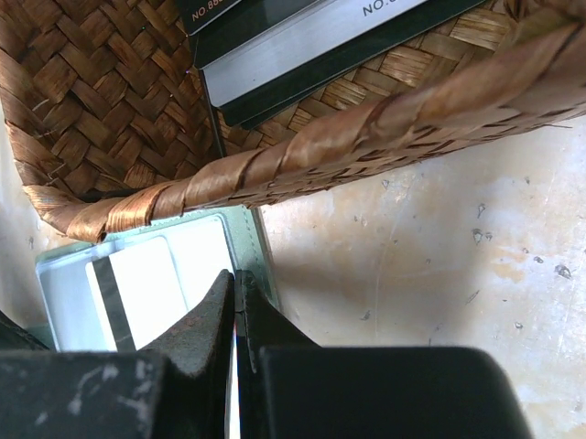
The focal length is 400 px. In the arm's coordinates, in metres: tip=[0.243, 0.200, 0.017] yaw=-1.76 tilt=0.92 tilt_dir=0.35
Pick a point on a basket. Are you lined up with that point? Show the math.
Basket: pixel (106, 110)
Spot straight below the gripper: (248, 272)
Gap right in the image ≈ -0.008 m
Gap up in the image ≈ 0.056 m
Image right, in the arm's axes = (cos(yaw), sin(yaw)) = (cos(-1.76), sin(-1.76)) = (-0.188, -0.982)
Image up, in the arm's axes = (-sin(yaw), cos(yaw)) = (0.982, -0.188)
Move = gap right × image right + gap up × image up = -0.008 × (-0.188, -0.982) + 0.056 × (0.982, -0.188) = (0.056, -0.003) m
New position = tip + move = (0.243, 0.200) + (0.056, -0.003) = (0.299, 0.197) m
Length of the move = √(0.056² + (-0.003)²) = 0.056 m
Lined up (within 0.02 m)? 0.056 ≥ 0.02, so no
